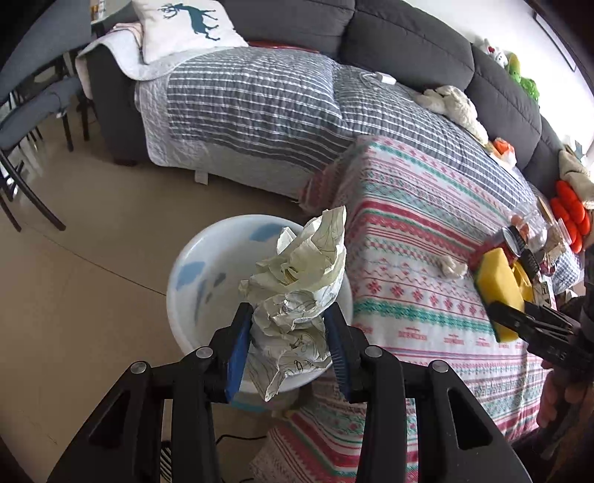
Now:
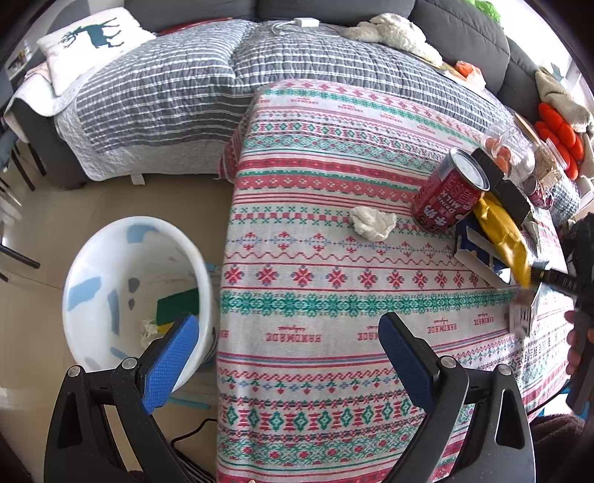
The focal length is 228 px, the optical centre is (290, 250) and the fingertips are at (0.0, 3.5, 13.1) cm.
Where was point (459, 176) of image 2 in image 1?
[506, 246]
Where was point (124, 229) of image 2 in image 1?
[258, 225]
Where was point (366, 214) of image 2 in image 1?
[451, 261]
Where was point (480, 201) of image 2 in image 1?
[513, 263]
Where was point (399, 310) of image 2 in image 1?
[463, 327]
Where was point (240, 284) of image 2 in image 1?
[379, 295]
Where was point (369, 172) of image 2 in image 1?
[445, 232]
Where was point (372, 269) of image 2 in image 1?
[450, 298]
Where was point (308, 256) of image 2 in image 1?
[419, 282]
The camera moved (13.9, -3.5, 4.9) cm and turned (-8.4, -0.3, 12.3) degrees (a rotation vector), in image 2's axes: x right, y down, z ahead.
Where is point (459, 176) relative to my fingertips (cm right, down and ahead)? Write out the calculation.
Same point in image 1: (506, 246)
Lens distortion: too large to triangulate
Depth by eye ≈ 14.4 cm
Right of the camera ≈ 14.1 cm
Down from the camera ≈ -6.2 cm
From the fingertips = (right, down, depth) - fingertips = (14.1, -6.2, 14.4) - (0.0, 3.5, 13.1) = (14.1, -9.7, 1.3) cm
Is that point where the fingertips would close? no
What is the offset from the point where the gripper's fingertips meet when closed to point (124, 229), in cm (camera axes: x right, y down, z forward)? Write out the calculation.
Same point in image 1: (258, 225)
Lens distortion: too large to triangulate
Depth by eye ≈ 20.0 cm
Right of the camera ≈ -18.3 cm
Down from the camera ≈ -2.3 cm
From the fingertips = (right, down, depth) - fingertips = (-18.3, -2.3, 20.0) - (0.0, 3.5, 13.1) = (-18.3, -5.8, 6.9) cm
Is that point where the fingertips would close? no
